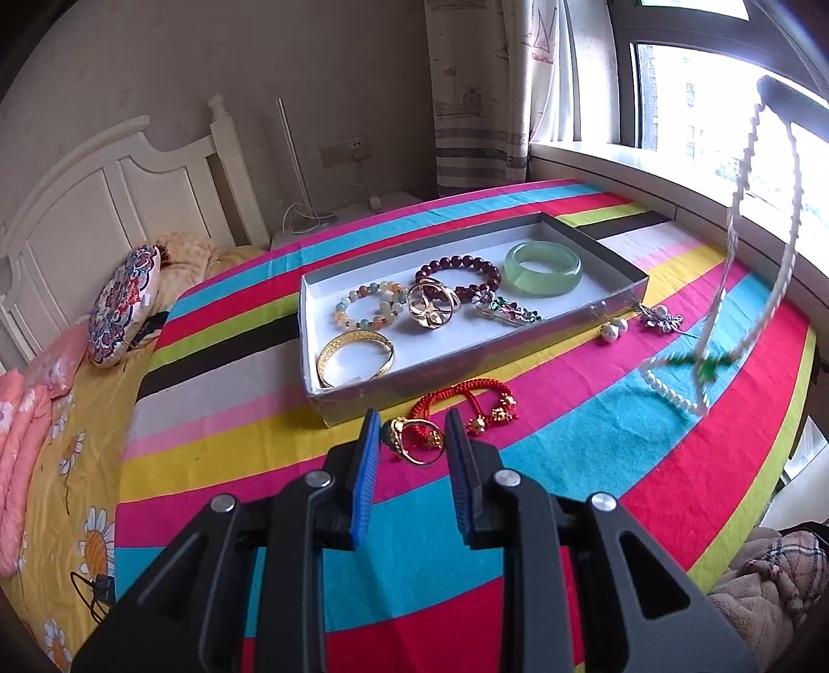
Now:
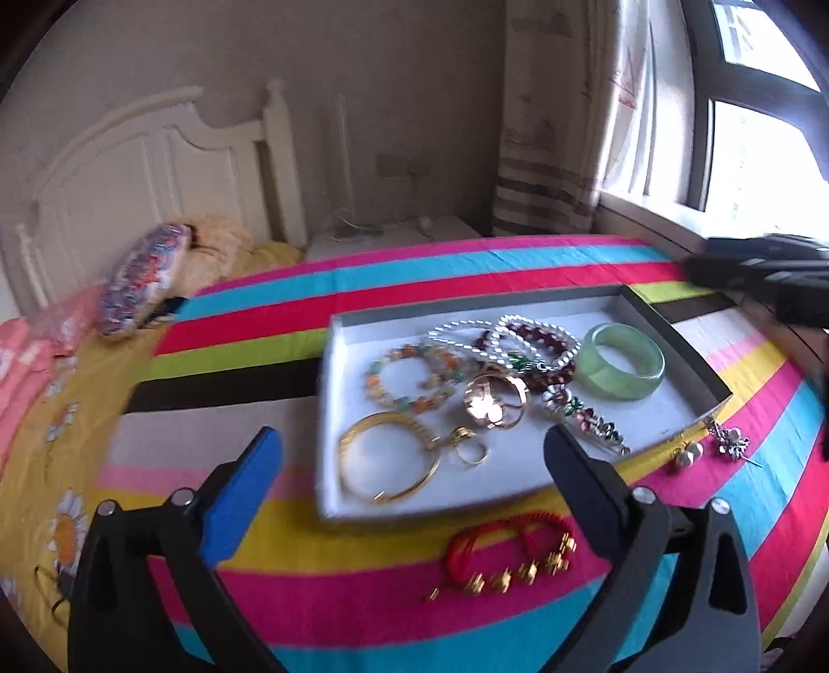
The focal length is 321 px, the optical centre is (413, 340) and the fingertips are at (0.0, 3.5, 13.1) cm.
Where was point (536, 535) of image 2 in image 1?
[481, 397]
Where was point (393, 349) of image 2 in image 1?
[351, 291]
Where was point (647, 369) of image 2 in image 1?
[564, 269]
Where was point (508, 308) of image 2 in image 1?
[443, 246]
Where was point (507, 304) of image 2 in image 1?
[442, 243]
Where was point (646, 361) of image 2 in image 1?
[564, 263]
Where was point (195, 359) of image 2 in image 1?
[192, 341]
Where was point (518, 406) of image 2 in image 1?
[451, 310]
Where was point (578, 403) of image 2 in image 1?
[503, 300]
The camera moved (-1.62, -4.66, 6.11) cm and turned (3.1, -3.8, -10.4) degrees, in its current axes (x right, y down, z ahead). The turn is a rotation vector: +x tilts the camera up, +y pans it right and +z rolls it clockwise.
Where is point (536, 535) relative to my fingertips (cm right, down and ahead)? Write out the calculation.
Match in image 1: (481, 397)
Lens distortion: too large to triangulate
Depth by eye ≈ 13.7 cm
Right of the camera ≈ 6.5 cm
Down from the camera ≈ 10.2 cm
Offset = (right, down, depth) − fingertips = (6.5, 10.2, 13.7) − (0.0, 3.5, 13.1) = (6.5, 6.7, 0.6) cm
Between the fingers? no
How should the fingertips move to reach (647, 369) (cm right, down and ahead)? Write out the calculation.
Match in image 1: (564, 269)
Lens distortion: too large to triangulate
Depth by eye ≈ 21.0 cm
Right of the camera ≈ 19.1 cm
Down from the camera ≈ 2.4 cm
Offset = (right, down, depth) − fingertips = (19.1, 2.4, 21.0) − (0.0, 3.5, 13.1) = (19.1, -1.1, 7.9) cm
Between the fingers? no
